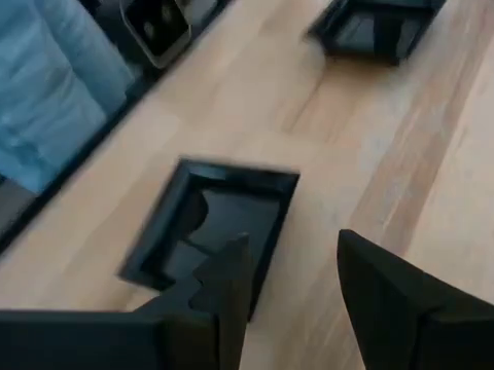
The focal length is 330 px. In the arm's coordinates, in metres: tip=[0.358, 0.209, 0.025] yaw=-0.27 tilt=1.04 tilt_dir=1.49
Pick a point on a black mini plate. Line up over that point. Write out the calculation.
Black mini plate: at (374, 29)
Going straight down, the gripper lands at: (308, 275)
Error right in the picture ≈ 0.052 m
Error up in the picture ≈ 0.134 m
Picture right, in the arm's axes = (cos(yaw), sin(yaw)) = (cos(-0.27), sin(-0.27)) = (0.964, -0.267)
Picture up, in the arm's axes = (-sin(yaw), cos(yaw)) = (0.267, 0.964)
Move = error right × picture right + error up × picture up = 0.052 × (0.964, -0.267) + 0.134 × (0.267, 0.964) = (0.086, 0.115) m
Target = tip + move = (0.358, 0.209) + (0.086, 0.115) = (0.444, 0.324) m
Distance to move = √(0.086² + 0.115²) = 0.144 m
Lined up to begin with (within 0.02 m)? 0.144 ≥ 0.02, so no
